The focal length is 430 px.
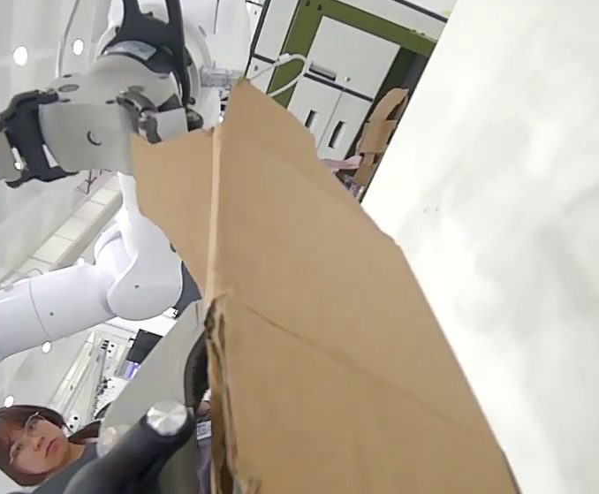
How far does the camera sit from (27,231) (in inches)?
223.81

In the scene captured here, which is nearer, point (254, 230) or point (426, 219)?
point (254, 230)

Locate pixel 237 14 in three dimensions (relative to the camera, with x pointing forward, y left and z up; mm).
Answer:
(335, 50, 177)

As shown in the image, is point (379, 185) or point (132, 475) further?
point (379, 185)

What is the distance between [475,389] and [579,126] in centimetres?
19.4

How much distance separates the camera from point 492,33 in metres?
0.474

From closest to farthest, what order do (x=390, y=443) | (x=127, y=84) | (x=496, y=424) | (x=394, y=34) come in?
(x=390, y=443) < (x=127, y=84) < (x=496, y=424) < (x=394, y=34)

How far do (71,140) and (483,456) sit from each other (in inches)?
8.97

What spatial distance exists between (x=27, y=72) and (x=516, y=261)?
6.230 m

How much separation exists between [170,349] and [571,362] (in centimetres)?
24.5

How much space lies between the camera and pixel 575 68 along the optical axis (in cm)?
33.6

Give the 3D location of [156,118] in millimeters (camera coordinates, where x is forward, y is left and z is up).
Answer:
(208, 72, 64)

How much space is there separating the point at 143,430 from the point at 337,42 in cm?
118.5

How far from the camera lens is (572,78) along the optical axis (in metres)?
0.335

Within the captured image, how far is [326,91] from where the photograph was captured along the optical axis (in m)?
1.247

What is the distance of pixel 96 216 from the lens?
669.2 cm

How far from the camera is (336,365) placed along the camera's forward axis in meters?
0.085

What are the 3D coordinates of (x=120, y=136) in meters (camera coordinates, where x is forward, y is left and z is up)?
(0.212, 0.093, 0.058)

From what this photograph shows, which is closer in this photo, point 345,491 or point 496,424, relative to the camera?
point 345,491

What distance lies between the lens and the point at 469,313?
1.173ft

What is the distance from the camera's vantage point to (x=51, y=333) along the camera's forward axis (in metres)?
0.514

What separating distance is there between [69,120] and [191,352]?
0.563ft

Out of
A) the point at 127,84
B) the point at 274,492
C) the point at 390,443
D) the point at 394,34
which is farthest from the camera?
the point at 394,34
